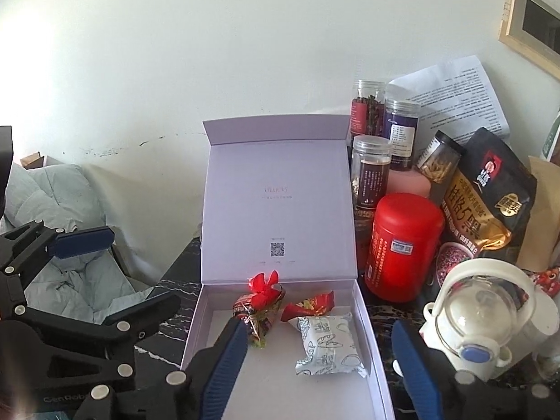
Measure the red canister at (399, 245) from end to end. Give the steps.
Actual size ≈ 16.8 cm
Edge pixels: (382, 298), (417, 195)
Apparent size = √((417 − 382)² + (298 − 195)²) = 109 px
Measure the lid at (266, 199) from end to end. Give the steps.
Actual size ≈ 22.4 cm
Edge pixels: (204, 200), (351, 198)
Apparent size = √((351 − 204)² + (200 − 198)²) = 147 px
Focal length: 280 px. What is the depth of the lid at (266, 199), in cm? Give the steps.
Distance = focal length × actual size ÷ apparent size = 280 × 22.4 ÷ 147 = 42.7 cm
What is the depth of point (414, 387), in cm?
8.8
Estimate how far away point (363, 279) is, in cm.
47.8
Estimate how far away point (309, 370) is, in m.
0.305
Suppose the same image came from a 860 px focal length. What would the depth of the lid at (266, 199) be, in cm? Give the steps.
Distance = focal length × actual size ÷ apparent size = 860 × 22.4 ÷ 147 = 131.0 cm
